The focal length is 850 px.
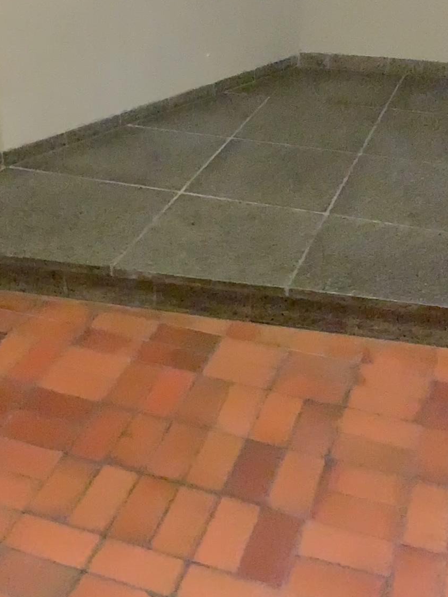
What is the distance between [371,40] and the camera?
4.31 meters

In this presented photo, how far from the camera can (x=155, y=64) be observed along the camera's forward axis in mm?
3711

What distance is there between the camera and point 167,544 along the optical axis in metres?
1.91

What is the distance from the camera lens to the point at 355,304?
2.53 m

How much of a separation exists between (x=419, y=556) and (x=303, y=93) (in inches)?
106

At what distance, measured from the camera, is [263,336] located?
257cm

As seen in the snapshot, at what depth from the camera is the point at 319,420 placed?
7.43 feet

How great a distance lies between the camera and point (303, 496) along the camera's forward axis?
2032 mm

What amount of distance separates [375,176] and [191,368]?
1.23 m

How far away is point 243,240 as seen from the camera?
279 cm

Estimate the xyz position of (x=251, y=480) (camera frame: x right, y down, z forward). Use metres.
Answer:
(0.06, 0.43, 2.08)

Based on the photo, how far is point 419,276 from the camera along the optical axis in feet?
8.53

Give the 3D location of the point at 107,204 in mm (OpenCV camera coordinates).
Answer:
(-416, -334, 3006)

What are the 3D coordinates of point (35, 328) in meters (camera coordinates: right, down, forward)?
(-0.58, 0.09, 2.60)

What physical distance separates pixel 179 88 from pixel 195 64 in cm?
14
